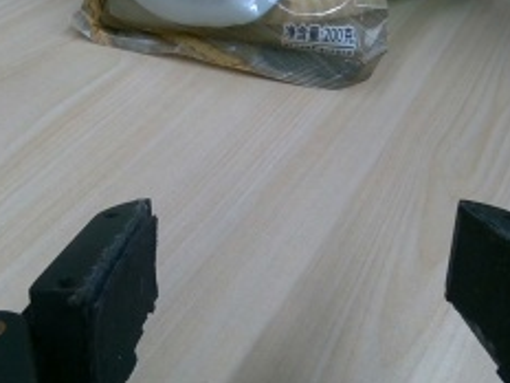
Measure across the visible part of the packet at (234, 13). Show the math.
Actual span ≈ 15.2 cm
Opposite edges: (75, 13), (385, 13)
Span in pixels = 385 - 75 = 310 px
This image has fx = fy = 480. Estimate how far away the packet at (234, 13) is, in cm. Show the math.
Depth = focal length * actual span / span in pixels = 480 * 15.2 / 310 = 23.5 cm
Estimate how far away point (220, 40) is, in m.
0.23
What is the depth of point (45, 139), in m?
0.19
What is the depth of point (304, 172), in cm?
19.6
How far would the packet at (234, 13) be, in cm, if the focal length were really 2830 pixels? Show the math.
Depth = focal length * actual span / span in pixels = 2830 * 15.2 / 310 = 138.8 cm
